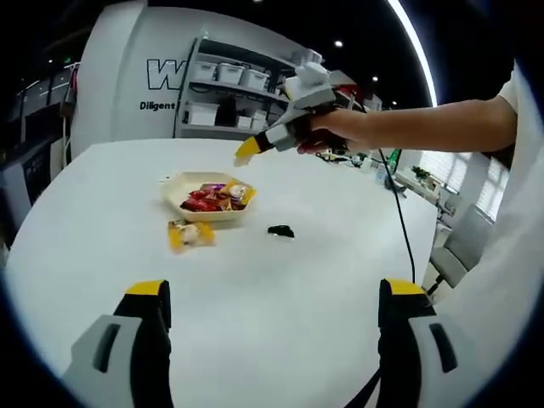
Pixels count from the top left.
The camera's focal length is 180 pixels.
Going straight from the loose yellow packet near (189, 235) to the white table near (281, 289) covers 16.7 cm.
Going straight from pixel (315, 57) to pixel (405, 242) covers 300.0 cm.
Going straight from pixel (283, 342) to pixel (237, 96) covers 302.5 cm.
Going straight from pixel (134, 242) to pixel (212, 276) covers 15.0 cm.
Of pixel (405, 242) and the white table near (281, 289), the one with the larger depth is pixel (405, 242).
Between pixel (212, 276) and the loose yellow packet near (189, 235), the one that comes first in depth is pixel (212, 276).
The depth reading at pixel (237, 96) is 245.8 cm.
